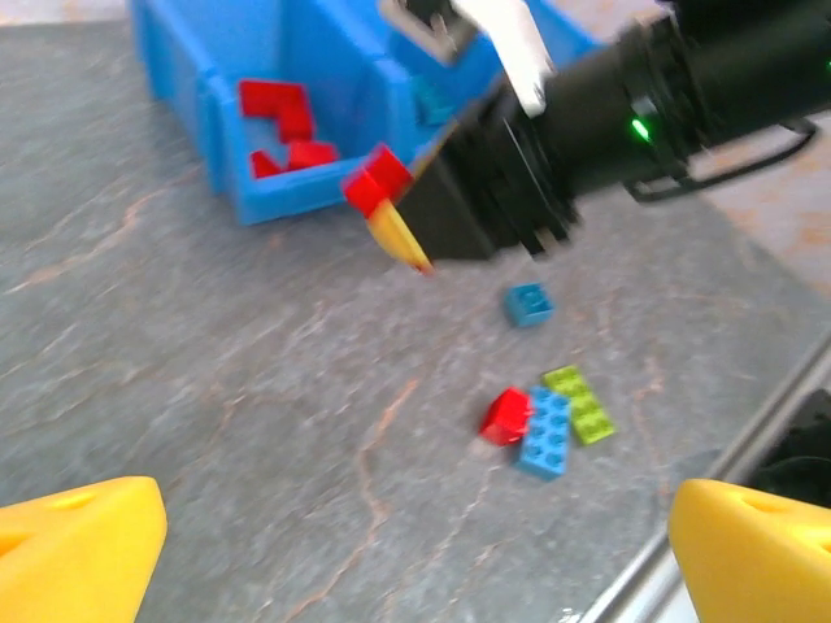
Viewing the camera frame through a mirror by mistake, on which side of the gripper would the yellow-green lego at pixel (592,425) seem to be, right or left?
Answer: left
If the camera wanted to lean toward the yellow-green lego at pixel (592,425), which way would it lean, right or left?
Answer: right
